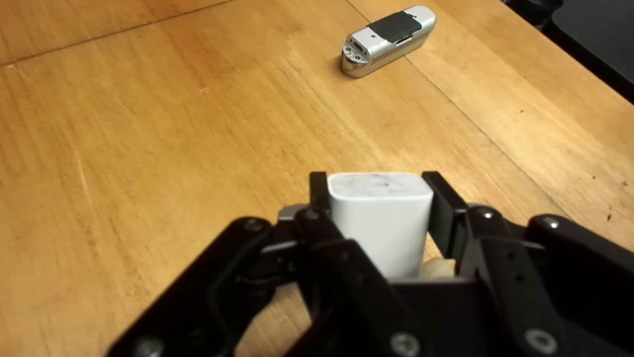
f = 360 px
Input: distance from camera to the white block at pixel (381, 233)?
A: 271 mm
B: 149 mm
C: 82 mm
D: 45 mm
Output: B: 149 mm
Input: Please report the distance between the lens and the point at (432, 219).
A: 96 mm
B: 154 mm
Output: B: 154 mm
Input: Is the point at (449, 69) in front of the point at (110, 113), as seen from the camera?
A: No
B: Yes
Output: A: No
Input: Depth reading at the point at (58, 144)?
A: 343 mm
B: 129 mm
C: 211 mm
D: 80 mm
Output: C: 211 mm
Input: Find out if the point at (485, 71) is farther than 150 mm from the camera
A: No
B: Yes
Output: B: Yes
Input: What is the direct line distance between the point at (432, 219) and the point at (22, 150)?
A: 224 mm
B: 1086 mm
C: 494 mm
Output: A: 224 mm
